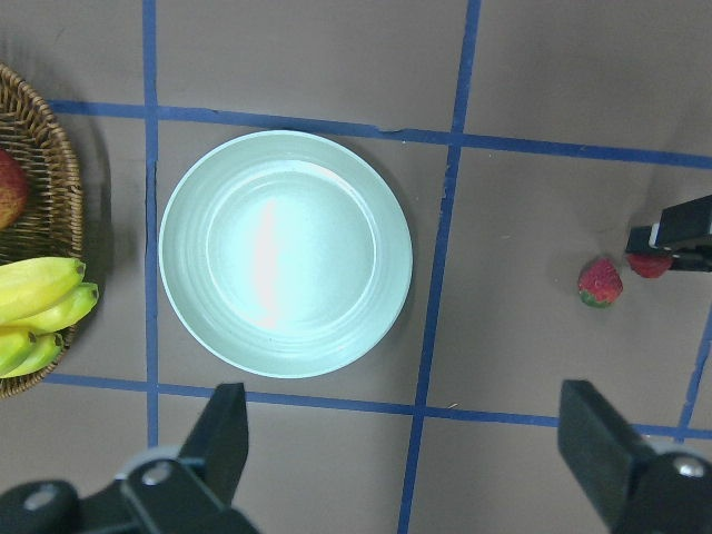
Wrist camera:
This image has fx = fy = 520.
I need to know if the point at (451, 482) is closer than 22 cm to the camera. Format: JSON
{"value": false}
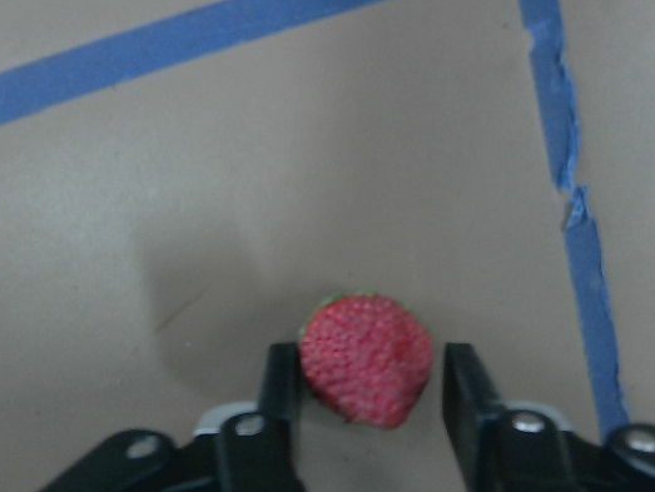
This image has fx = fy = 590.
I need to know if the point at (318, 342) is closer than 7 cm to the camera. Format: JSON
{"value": false}
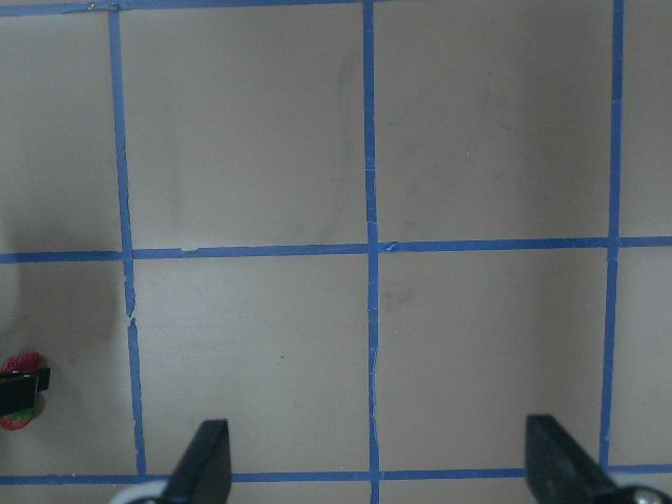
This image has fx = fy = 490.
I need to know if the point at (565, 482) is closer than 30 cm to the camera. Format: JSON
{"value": true}
